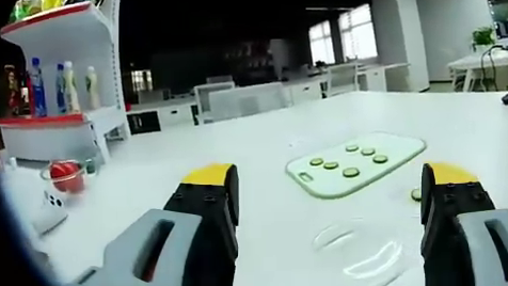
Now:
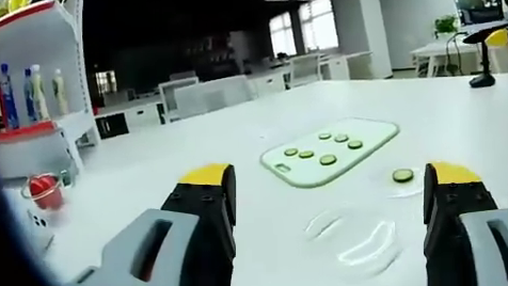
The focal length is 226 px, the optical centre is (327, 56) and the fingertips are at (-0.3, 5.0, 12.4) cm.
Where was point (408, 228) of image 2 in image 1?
[414, 249]
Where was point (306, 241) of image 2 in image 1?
[315, 251]
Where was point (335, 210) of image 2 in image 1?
[349, 223]
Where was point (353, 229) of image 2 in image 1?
[364, 244]
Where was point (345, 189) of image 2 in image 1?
[363, 203]
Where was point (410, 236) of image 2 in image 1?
[415, 256]
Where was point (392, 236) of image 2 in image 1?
[398, 255]
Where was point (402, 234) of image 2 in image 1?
[409, 253]
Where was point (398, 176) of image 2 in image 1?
[417, 194]
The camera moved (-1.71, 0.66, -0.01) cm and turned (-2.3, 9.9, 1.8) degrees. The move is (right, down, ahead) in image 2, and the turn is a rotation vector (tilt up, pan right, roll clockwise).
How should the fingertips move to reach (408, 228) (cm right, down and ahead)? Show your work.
In image 1: (414, 249)
Lens distortion: too large to triangulate
Depth by eye ≈ 18.7 cm
Right of the camera ≈ 9.1 cm
Down from the camera ≈ 19.4 cm
Offset = (right, down, depth) - fingertips = (9.1, 19.4, 18.7) - (-0.3, 5.0, 12.4) = (9.4, 14.4, 6.3) cm
Would closing now pinch that exact spot? no
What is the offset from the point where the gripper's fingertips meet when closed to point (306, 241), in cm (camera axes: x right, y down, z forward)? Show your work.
In image 1: (315, 251)
Lens distortion: too large to triangulate
Depth by eye ≈ 19.5 cm
Right of the camera ≈ -2.4 cm
Down from the camera ≈ 21.4 cm
Offset = (right, down, depth) - fingertips = (-2.4, 21.4, 19.5) - (-0.3, 5.0, 12.4) = (-2.1, 16.4, 7.1) cm
Would closing now pinch that exact spot? no
